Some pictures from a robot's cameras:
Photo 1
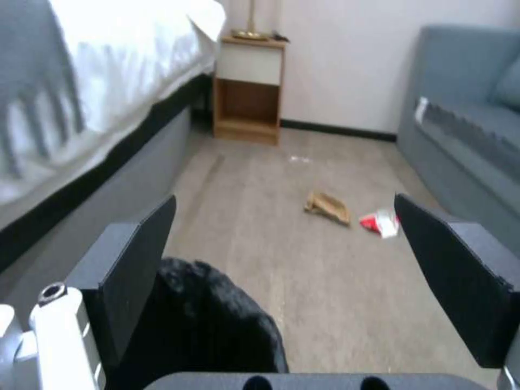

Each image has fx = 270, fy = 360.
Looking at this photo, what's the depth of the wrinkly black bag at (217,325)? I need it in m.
0.366
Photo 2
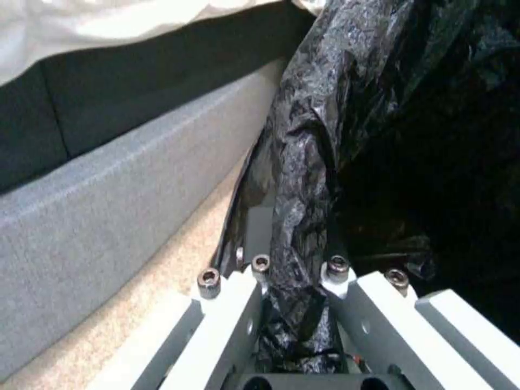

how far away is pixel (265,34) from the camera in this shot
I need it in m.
0.642
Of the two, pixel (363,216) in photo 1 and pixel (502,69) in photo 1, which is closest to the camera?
pixel (363,216) in photo 1
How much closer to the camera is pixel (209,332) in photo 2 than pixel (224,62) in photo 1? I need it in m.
1.396
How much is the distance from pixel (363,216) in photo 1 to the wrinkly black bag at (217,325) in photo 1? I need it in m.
0.886
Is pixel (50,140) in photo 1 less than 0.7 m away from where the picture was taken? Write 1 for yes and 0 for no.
1
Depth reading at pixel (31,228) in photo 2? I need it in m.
0.310
